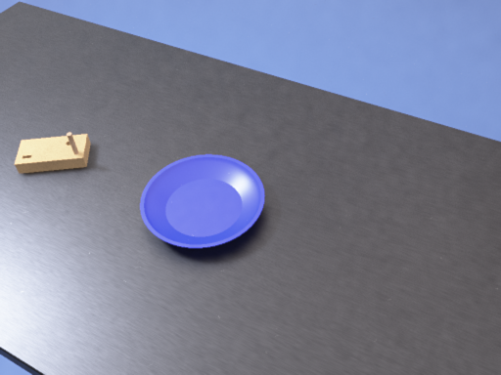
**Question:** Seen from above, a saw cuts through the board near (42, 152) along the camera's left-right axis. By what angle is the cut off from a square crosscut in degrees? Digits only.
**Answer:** 88

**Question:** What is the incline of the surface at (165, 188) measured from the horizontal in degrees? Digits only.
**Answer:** 30

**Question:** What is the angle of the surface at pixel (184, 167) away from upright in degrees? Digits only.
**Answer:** 53

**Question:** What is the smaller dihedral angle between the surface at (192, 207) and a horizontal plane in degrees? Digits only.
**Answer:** 0

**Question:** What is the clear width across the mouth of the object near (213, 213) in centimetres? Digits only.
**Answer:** 15

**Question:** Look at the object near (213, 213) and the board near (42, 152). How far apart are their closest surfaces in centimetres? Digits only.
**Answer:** 11

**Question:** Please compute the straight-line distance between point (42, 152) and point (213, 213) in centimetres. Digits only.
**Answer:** 27

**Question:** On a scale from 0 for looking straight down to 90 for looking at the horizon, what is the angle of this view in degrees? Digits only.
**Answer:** 43

